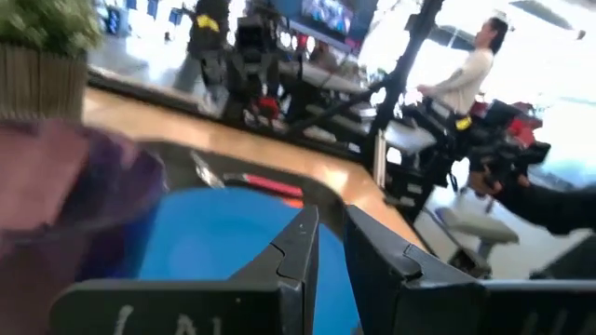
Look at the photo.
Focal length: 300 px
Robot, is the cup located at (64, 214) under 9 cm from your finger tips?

No.

